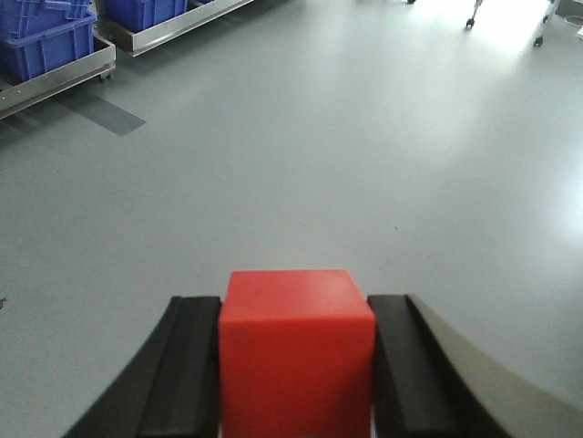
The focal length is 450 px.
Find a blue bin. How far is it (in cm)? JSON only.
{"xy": [137, 15], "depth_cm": 188.1}
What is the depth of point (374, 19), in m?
2.96
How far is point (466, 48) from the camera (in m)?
2.75
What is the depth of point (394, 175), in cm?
176.6
